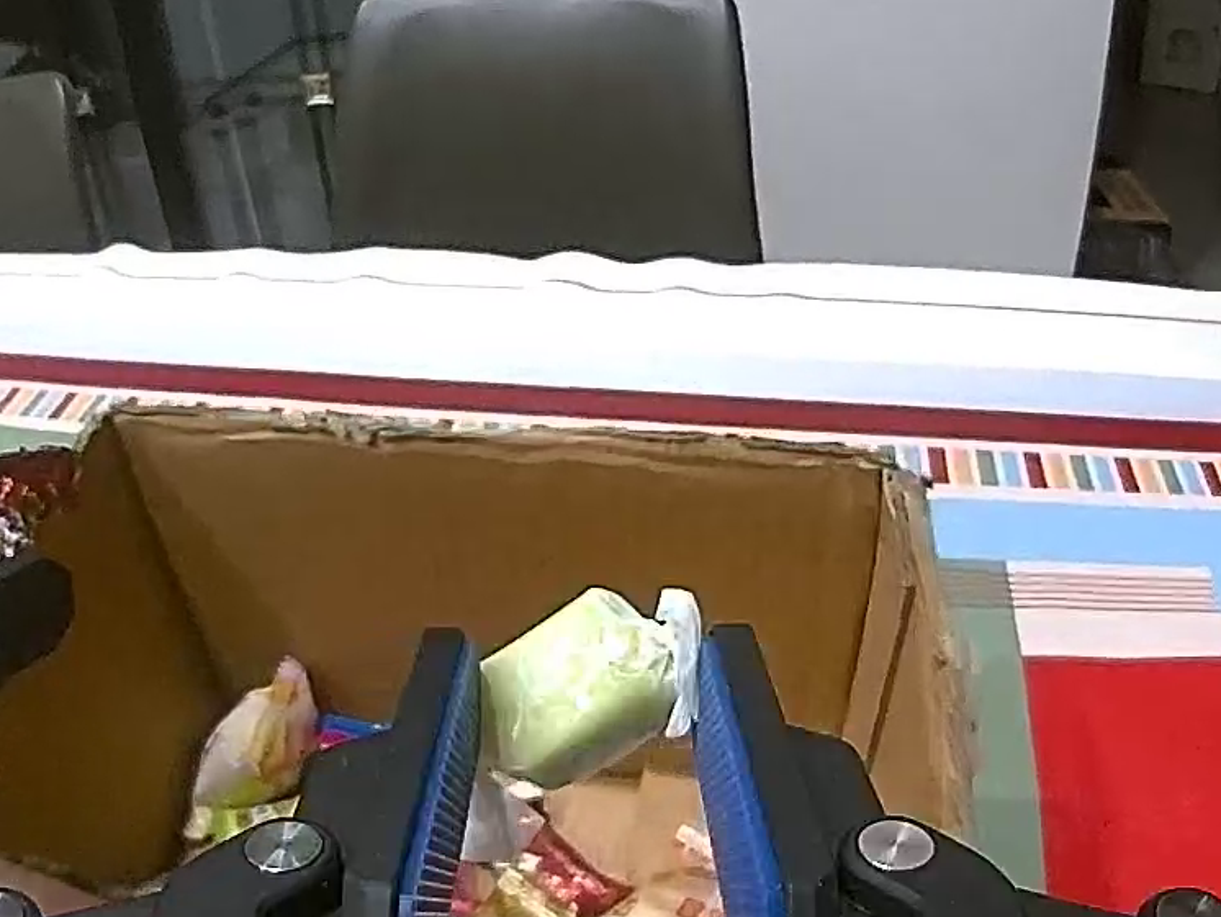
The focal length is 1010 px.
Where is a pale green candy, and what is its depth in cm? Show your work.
Position in the image: (583, 685)
Opposite edges: (533, 629), (620, 760)
Size in pixels = √((620 - 533)² + (760 - 629)²) = 157 px
Physical size ≈ 2.0 cm
Distance from the camera = focal length × physical size / size in pixels = 1010 × 2.0 / 157 = 12.9 cm
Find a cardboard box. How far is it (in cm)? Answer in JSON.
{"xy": [220, 544], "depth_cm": 30.2}
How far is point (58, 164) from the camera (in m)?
0.803
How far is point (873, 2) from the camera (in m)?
1.203
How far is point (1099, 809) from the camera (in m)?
0.300
